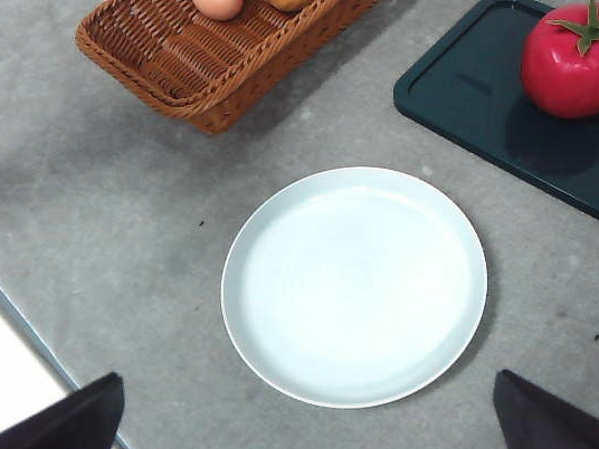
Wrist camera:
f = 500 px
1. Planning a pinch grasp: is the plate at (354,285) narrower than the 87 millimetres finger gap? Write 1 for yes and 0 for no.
0
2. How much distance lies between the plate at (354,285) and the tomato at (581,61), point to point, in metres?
0.215 metres
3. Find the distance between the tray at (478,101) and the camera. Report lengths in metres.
0.416 metres
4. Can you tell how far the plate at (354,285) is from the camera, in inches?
14.3 inches
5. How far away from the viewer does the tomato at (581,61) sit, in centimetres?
34.1 centimetres
